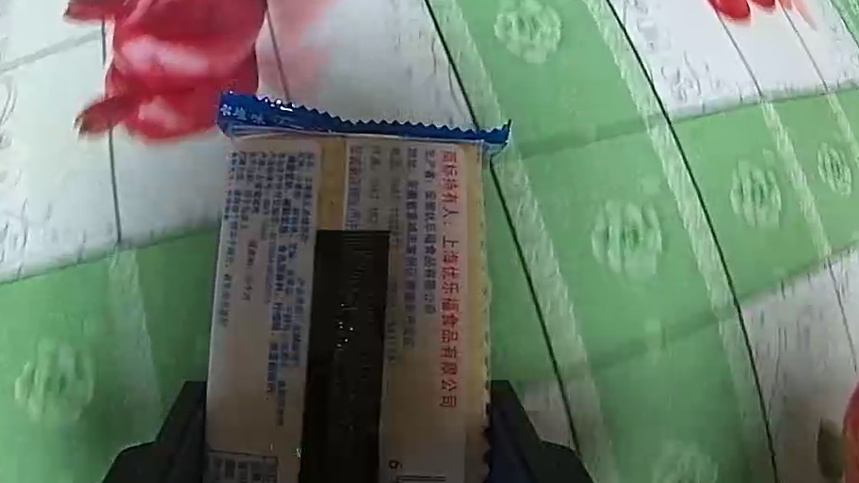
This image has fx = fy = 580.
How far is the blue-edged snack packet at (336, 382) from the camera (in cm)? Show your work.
Real span ≈ 5.1 cm
Endpoints: (209, 370), (486, 398)
Span in pixels = √((486 - 209)² + (398 - 370)²) = 278 px
Depth = focal length × real span / span in pixels = 580 × 5.1 / 278 = 10.6 cm
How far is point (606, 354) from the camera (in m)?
0.131
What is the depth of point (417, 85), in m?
0.150
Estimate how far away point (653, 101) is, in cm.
15.2
